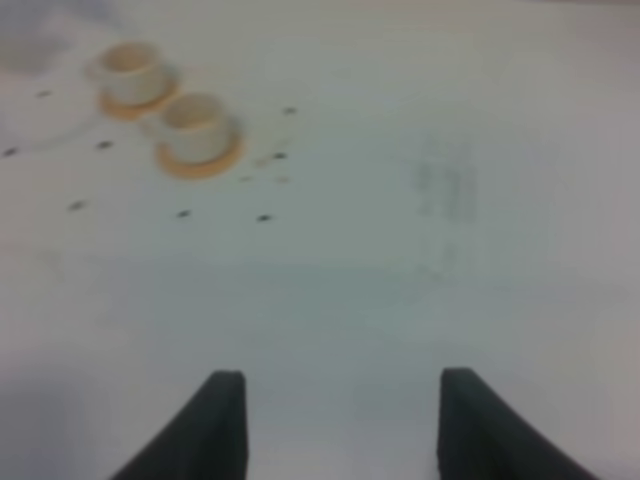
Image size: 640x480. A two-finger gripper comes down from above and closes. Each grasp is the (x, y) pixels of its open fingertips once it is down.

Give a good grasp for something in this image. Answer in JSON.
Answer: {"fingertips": [[92, 94], [180, 73]]}

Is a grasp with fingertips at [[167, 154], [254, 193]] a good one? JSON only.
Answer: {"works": false, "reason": "finger_hits_object"}

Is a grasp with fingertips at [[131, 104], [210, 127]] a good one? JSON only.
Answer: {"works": false, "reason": "finger_hits_object"}

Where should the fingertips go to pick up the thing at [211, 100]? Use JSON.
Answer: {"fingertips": [[145, 150], [243, 130]]}

